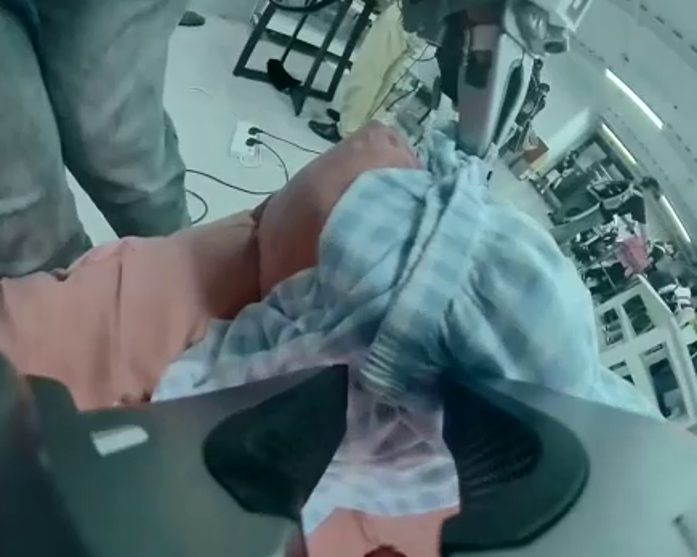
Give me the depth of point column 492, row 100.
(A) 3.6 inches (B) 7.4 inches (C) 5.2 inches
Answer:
(C) 5.2 inches
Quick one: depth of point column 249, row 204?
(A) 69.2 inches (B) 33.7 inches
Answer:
(B) 33.7 inches
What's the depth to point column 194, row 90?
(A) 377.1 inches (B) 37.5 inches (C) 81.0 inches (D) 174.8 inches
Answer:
(B) 37.5 inches
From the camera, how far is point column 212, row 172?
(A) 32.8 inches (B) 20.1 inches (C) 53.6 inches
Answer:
(A) 32.8 inches
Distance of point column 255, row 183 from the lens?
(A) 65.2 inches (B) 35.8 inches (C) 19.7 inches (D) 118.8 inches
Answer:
(B) 35.8 inches
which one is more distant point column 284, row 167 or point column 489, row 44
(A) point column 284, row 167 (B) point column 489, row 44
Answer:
(A) point column 284, row 167
